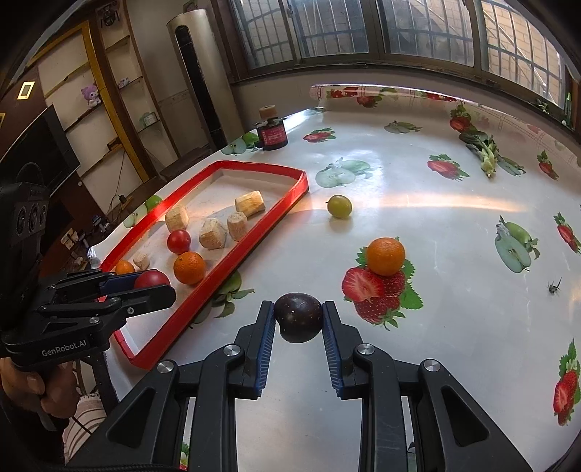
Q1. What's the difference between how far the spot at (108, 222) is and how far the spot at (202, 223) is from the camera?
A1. roughly 41.5 inches

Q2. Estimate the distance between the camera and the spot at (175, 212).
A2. roughly 11.0 inches

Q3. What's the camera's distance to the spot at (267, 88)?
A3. roughly 59.6 inches

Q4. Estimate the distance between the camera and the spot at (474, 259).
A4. roughly 7.0 inches

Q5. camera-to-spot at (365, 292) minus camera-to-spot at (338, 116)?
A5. roughly -13.2 inches

